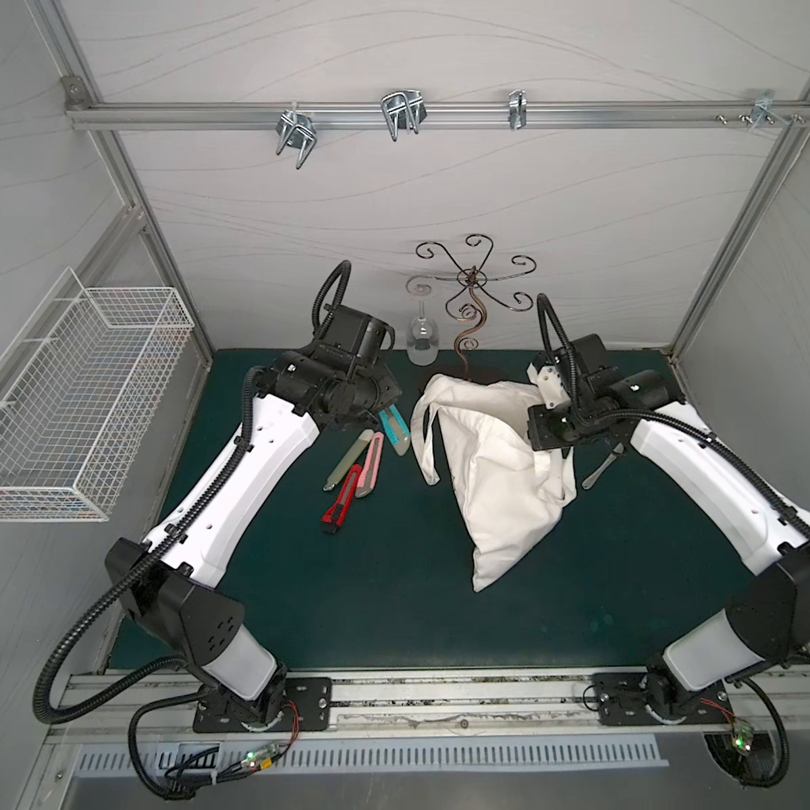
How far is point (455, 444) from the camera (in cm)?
84.2
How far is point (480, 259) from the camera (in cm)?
95.6
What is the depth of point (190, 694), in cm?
62.6
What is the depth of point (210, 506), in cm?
44.3
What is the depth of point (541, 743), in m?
0.722
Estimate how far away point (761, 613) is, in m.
0.457
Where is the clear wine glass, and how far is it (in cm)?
(420, 337), 97.0 cm
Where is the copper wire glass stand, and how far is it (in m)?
(465, 303), 0.855 m
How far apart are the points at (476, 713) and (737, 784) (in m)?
0.371
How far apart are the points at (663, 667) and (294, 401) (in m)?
0.605
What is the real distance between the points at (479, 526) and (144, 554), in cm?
50.9
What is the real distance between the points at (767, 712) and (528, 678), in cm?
34.4
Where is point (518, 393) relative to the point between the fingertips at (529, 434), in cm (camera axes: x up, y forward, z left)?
6.8, 1.5, 1.6
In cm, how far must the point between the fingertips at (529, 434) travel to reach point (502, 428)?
8.2
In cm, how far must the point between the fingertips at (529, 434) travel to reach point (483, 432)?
10.5
